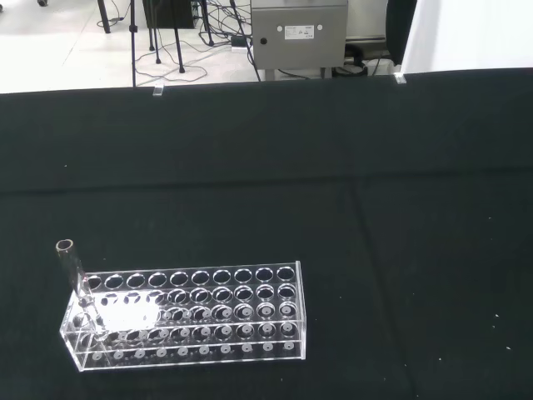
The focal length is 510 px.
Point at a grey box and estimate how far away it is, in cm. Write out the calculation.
Location: (298, 33)
Edge pixels: (252, 34), (346, 34)
Span in the image = 346 - 252 = 94 px
Physical span ≈ 42.4 cm
Depth = focal length × physical span / span in the image = 510 × 42.4 / 94 = 230.0 cm
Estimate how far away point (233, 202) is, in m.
0.776
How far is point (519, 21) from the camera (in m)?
1.272
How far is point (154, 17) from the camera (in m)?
2.735
